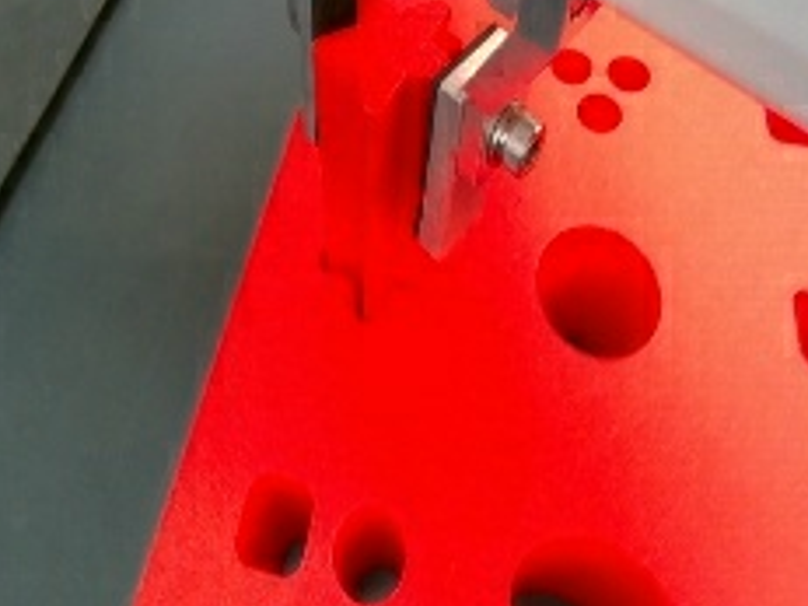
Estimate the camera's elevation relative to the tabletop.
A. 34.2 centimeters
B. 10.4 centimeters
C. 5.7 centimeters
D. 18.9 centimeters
D
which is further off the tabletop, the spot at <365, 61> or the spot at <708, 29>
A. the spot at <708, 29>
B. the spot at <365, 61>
A
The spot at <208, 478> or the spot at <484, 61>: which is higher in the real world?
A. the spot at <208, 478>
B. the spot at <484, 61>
B
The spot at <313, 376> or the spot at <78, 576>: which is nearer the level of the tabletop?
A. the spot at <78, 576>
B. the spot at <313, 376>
A
